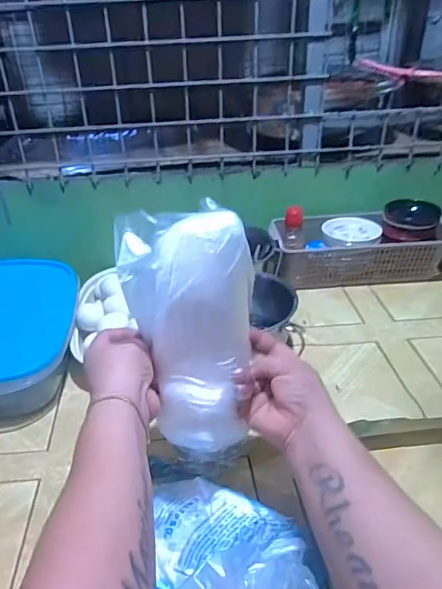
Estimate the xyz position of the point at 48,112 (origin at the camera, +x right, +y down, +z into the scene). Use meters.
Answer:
(-0.271, -0.283, 0.768)

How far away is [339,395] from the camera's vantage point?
0.595 m

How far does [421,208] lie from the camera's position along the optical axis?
802mm

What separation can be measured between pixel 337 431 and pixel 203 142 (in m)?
0.551

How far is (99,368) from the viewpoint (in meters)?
0.445

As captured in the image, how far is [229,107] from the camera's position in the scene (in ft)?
2.596

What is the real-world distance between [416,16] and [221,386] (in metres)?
1.585

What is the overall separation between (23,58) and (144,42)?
18.1 centimetres

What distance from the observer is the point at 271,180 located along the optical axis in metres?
0.848

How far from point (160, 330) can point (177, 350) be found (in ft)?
0.082

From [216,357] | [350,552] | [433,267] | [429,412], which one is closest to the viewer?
[350,552]

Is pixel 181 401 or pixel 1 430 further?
pixel 1 430

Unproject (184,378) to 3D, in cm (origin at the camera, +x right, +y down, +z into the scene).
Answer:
(-3.6, 8.4, 46.1)

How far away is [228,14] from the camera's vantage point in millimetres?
733

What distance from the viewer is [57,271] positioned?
31.73 inches

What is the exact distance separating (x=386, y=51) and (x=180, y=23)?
3.775 feet

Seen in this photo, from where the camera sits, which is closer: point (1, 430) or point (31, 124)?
point (1, 430)

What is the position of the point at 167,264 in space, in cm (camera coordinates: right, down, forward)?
(-4.9, -2.6, 43.7)

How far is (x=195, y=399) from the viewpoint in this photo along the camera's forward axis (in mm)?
462

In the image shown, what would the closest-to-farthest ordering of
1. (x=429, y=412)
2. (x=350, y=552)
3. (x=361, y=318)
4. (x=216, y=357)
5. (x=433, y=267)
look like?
(x=350, y=552)
(x=216, y=357)
(x=429, y=412)
(x=361, y=318)
(x=433, y=267)

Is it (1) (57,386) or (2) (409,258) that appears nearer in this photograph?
(1) (57,386)

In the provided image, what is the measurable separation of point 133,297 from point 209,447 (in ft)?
0.584

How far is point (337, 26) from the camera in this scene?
1.602m
